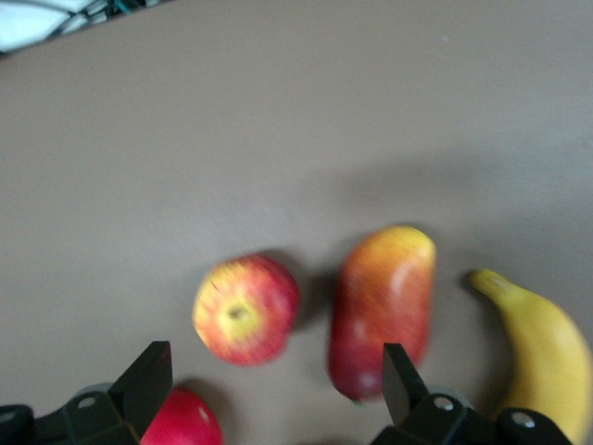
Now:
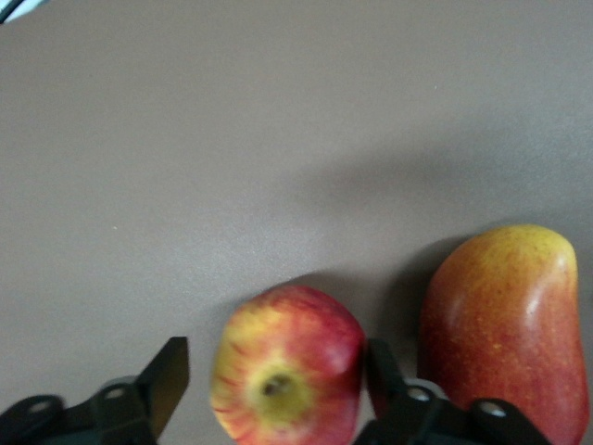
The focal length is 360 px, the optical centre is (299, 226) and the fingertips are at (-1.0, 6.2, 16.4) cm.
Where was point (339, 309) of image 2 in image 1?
[285, 272]
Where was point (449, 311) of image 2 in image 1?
[350, 278]
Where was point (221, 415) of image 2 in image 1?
[202, 331]
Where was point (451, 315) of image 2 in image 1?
[351, 281]
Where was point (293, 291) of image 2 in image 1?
[255, 258]
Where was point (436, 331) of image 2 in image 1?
[342, 291]
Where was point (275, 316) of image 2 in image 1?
[243, 271]
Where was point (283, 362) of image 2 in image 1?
[244, 300]
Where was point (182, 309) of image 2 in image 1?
[175, 265]
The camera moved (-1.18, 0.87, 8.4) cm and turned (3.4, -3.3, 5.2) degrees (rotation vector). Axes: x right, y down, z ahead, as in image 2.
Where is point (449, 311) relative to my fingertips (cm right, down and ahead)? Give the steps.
Match in image 1: (350, 278)
Lens distortion: small
Without the rotation = (350, 278) rotated by (-3.4, 3.3, -5.2) degrees = (378, 295)
Disparity in x = 378 − 449 = -71 px
Pixels from centre = 378 − 299 = 79 px
Depth = (focal length × move right − pixels from centre × move ahead) / disparity = (360 × (-1.18) − 79 × 8.4) / (-71) = (-424.8 − 663.6) / (-71) = -1088.4 / (-71) = 15.3 cm
Right of the camera = (x − centre x) × depth / focal length = (449 − 299) × 15.3 / 360 = 6.4 cm
Down from the camera = (y − centre y) × depth / focal length = (311 − 226) × 15.3 / 360 = 3.6 cm
Offset = (right, down, depth) − fingertips = (6.4, 3.6, 15.3) − (-1.0, 6.2, 16.4) = (7.4, -2.6, -1.1) cm
Would closing now pinch that exact spot? no
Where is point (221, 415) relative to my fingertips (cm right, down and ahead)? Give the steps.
Match in image 1: (202, 331)
Lens distortion: small
Without the rotation = (202, 331) rotated by (-3.4, 3.3, -5.2) degrees = (233, 361)
Disparity in y = 361 − 415 = -54 px
Pixels from centre = 361 − 226 = 135 px
Depth = (focal length × move down − pixels from centre × move ahead) / disparity = (360 × 0.87 − 135 × 8.4) / (-54) = (313.2 − 1134) / (-54) = -820.8 / (-54) = 15.2 cm
Right of the camera = (x − centre x) × depth / focal length = (221 − 299) × 15.2 / 360 = -3.3 cm
Down from the camera = (y − centre y) × depth / focal length = (415 − 226) × 15.2 / 360 = 8.0 cm
Offset = (right, down, depth) − fingertips = (-3.3, 8.0, 15.2) − (-1.0, 6.2, 16.4) = (-2.3, 1.8, -1.2) cm
Would closing now pinch that exact spot? maybe
